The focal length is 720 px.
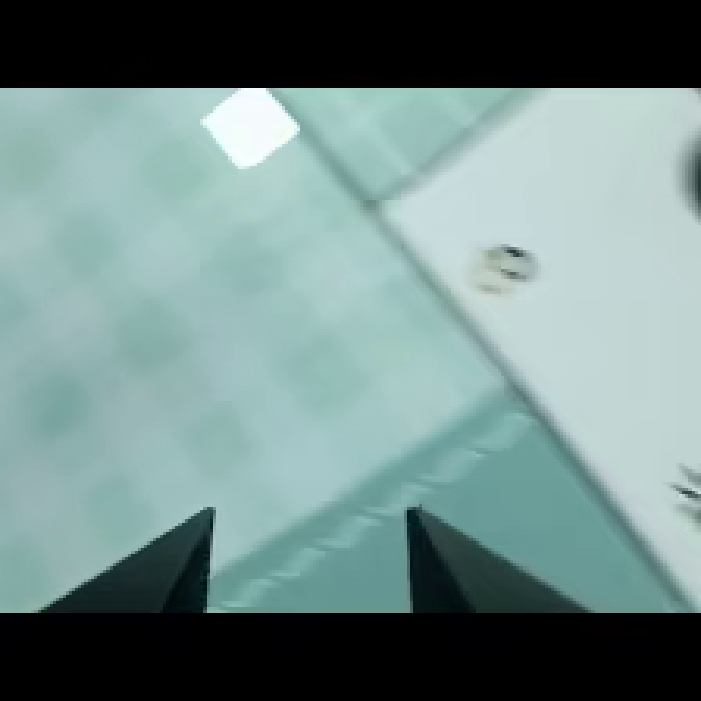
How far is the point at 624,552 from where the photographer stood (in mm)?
364

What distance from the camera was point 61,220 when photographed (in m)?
0.465

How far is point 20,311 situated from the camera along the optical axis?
0.459m

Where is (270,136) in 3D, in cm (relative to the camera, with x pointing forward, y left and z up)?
(42.5, 2.0, 15.0)

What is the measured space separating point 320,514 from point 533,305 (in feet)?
0.541

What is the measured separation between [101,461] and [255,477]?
0.330 ft

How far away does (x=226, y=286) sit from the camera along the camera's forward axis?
0.440 m

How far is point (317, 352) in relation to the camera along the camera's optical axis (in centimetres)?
42.6

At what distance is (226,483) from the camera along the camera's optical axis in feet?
1.393

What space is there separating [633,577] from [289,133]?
1.014 ft

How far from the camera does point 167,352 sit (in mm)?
449

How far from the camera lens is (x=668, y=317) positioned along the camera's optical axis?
1.211ft

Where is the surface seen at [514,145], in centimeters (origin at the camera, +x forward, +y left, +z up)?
(40.1, -11.7, 13.6)

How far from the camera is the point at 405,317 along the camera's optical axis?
41.8 cm

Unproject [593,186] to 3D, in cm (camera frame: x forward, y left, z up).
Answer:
(38.5, -15.4, 10.9)

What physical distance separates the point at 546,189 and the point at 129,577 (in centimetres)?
33.3

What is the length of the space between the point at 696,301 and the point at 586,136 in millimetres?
106

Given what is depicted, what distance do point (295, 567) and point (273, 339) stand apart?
0.135 m
